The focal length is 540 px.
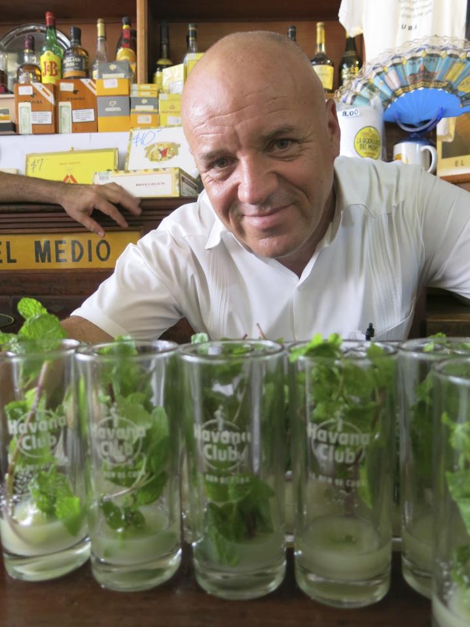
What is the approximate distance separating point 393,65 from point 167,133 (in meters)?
0.82

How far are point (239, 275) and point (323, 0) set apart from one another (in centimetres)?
159

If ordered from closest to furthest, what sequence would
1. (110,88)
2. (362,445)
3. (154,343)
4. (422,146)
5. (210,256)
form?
(362,445), (154,343), (210,256), (422,146), (110,88)

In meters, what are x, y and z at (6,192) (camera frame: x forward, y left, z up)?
(1.78, 0.76, 0.40)

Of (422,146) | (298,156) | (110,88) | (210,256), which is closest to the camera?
(298,156)

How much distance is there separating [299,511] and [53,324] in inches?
12.0

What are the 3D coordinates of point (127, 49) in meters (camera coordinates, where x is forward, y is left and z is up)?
(2.21, 0.44, 1.09)

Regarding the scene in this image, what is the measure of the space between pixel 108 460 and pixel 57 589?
0.12 metres

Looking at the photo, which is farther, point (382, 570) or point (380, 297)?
point (380, 297)

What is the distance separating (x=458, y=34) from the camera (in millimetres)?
1860

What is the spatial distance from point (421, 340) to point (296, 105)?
2.34ft

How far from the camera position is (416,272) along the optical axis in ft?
4.38

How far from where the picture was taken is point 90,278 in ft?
5.93

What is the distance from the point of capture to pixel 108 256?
181 centimetres

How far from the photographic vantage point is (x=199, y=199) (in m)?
1.47

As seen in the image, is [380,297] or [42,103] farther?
[42,103]

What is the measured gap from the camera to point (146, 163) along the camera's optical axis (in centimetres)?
196

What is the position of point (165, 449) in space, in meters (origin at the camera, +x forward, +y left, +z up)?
(0.43, 0.06, -0.11)

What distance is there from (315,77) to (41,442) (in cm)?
96

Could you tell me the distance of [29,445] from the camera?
45cm

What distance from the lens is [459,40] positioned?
161 centimetres

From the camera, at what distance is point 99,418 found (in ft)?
1.39
